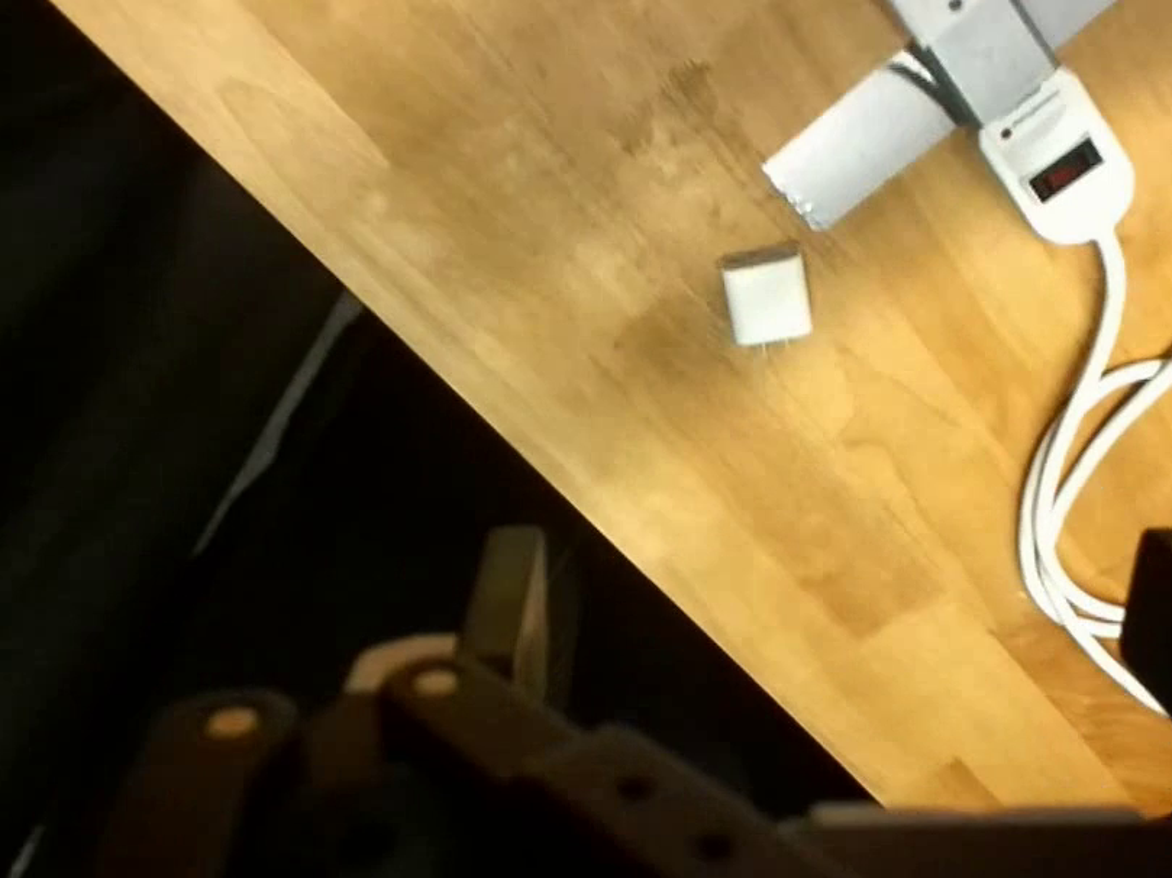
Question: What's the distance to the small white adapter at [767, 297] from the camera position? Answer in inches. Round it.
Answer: 21in.

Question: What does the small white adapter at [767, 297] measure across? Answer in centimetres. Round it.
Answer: 4cm.

